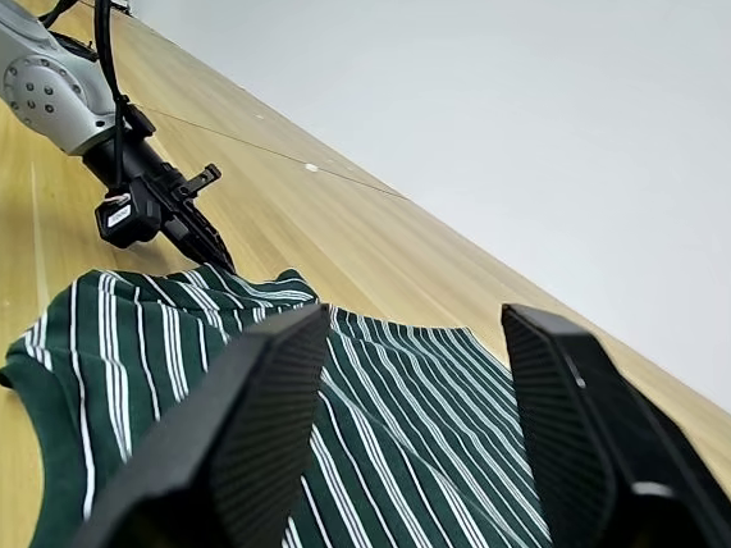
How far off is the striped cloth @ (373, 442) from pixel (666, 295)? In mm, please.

About 661 mm

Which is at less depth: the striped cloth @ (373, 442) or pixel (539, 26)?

The striped cloth @ (373, 442)

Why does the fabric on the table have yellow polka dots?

It doesn't; it has white stripes.

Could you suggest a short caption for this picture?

Robot grippers at work on striped fabric

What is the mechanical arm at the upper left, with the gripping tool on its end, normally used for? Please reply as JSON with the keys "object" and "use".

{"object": "robot arm", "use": "picking up, holding and moving things"}

